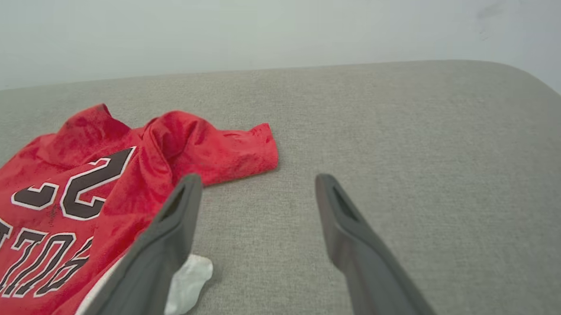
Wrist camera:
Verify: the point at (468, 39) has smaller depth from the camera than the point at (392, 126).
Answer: no
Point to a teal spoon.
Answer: not visible
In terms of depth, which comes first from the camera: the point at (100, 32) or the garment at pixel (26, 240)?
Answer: the garment at pixel (26, 240)
